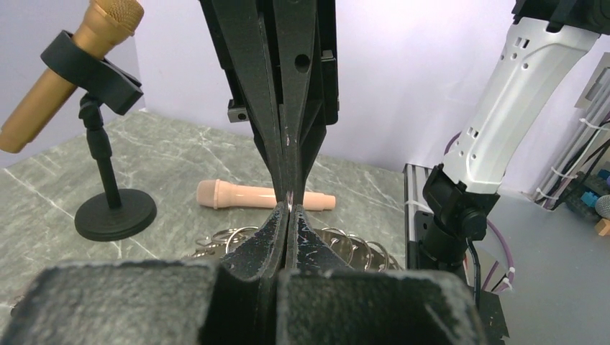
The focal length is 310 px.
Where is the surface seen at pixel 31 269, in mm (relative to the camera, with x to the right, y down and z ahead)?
(-343, 119, 386)

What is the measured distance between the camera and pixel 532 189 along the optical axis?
688mm

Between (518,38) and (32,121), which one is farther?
(32,121)

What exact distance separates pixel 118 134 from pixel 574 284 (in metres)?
0.90

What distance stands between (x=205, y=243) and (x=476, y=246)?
1.458 feet

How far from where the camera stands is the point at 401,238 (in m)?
0.52

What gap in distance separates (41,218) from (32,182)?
108 mm

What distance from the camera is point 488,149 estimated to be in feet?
1.20

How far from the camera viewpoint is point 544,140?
640mm

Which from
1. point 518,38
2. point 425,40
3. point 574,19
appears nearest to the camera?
point 574,19

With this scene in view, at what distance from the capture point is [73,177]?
54.4 centimetres

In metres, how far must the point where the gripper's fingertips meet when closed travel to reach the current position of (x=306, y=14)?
0.09

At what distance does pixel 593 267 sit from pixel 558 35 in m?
0.44

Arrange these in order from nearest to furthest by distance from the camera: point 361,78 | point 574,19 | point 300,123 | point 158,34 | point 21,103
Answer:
point 300,123
point 574,19
point 21,103
point 361,78
point 158,34

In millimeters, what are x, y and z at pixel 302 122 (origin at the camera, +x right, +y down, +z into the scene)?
(-1, -30, 177)

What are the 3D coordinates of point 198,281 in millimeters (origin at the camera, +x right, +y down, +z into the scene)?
(-11, 11, 33)

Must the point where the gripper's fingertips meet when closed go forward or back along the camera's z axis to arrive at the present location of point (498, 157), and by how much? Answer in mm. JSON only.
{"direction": "forward", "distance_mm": 219}

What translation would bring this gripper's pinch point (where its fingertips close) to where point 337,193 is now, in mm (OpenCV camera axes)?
(71, 20, 458)

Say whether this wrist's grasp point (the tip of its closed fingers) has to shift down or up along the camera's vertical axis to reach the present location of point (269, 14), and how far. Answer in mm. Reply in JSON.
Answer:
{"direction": "up", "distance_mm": 97}

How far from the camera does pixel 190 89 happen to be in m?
0.79

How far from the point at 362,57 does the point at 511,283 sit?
1.591 ft

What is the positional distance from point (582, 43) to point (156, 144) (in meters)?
0.71

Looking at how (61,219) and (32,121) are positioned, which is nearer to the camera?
(32,121)

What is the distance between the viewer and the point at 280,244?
0.09 m

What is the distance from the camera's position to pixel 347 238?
497 mm

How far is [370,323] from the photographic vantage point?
0.03 meters

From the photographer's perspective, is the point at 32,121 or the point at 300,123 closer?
the point at 300,123
